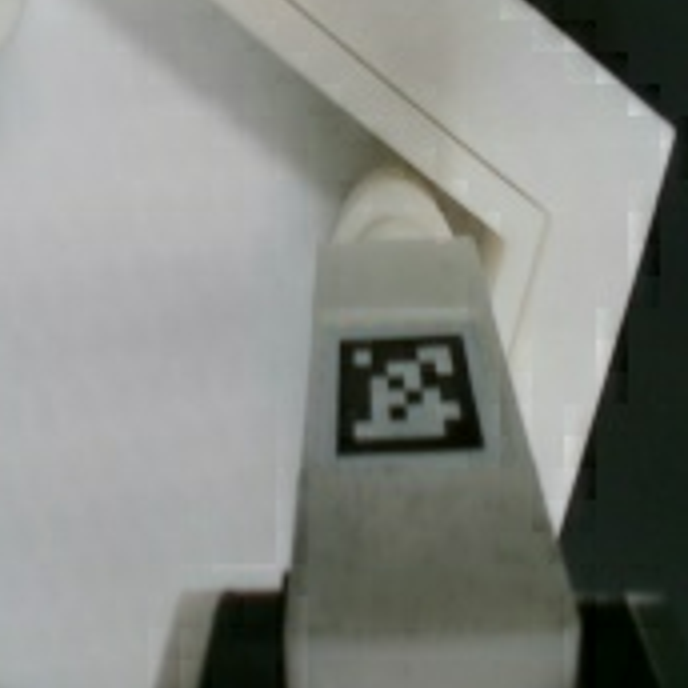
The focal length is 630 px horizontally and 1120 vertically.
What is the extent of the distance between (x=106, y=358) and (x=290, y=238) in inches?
2.00

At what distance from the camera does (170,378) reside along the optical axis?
0.548ft

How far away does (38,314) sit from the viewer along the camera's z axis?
0.545 ft

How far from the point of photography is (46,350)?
0.549 feet

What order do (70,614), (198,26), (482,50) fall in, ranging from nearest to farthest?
(482,50) < (198,26) < (70,614)

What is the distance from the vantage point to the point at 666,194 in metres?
0.16

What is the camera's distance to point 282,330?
0.539ft

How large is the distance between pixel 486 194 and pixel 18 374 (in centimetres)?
12.2

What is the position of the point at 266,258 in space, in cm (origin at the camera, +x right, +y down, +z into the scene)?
(-2.0, -1.2, 16.2)

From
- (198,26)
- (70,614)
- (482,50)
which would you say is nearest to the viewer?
(482,50)

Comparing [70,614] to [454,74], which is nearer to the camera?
[454,74]

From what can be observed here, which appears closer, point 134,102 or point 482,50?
point 482,50

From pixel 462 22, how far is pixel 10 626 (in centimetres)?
14.8

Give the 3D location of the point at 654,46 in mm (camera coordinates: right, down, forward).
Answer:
(78, -42, 154)

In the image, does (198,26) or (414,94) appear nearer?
(414,94)

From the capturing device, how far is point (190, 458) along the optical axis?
0.17 metres

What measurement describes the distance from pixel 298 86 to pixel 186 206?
3.3cm

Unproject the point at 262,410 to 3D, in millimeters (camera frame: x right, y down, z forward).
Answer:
(-21, 10, 168)

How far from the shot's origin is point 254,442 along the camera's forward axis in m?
0.17

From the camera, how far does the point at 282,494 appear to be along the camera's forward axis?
0.17m

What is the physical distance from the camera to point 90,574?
0.17 meters

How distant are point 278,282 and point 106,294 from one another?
4.4 centimetres

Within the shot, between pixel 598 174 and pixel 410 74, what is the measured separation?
1.65 inches
